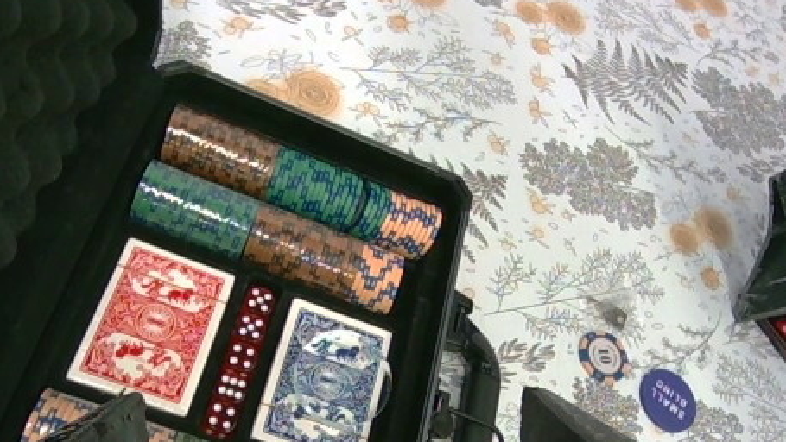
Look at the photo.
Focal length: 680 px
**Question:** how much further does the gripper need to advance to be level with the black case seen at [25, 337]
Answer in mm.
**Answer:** 124 mm

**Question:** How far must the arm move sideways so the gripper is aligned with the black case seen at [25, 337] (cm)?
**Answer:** 14.9 cm left

